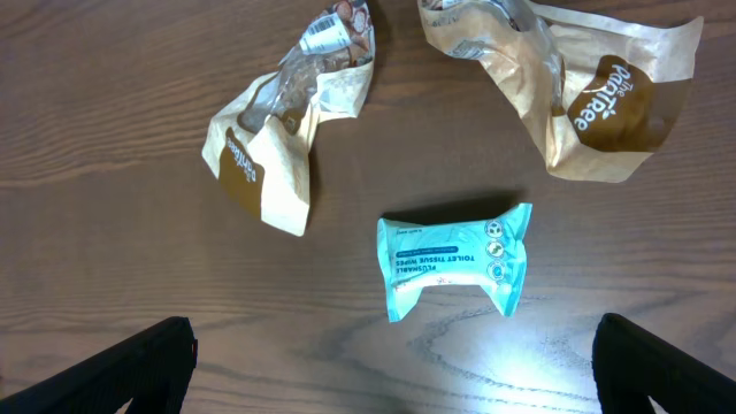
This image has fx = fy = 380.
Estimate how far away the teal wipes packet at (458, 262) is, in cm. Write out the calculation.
Physical size ≈ 11.4 cm
Edges: (379, 266), (526, 259)
Size in the image = √((526 - 379)² + (266 - 259)²) = 147 px
Distance = focal length · physical size / size in the image = 380 · 11.4 / 147 = 29.5 cm
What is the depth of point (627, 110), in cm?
25.3
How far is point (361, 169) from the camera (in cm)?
34.5
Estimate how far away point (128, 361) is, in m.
0.068
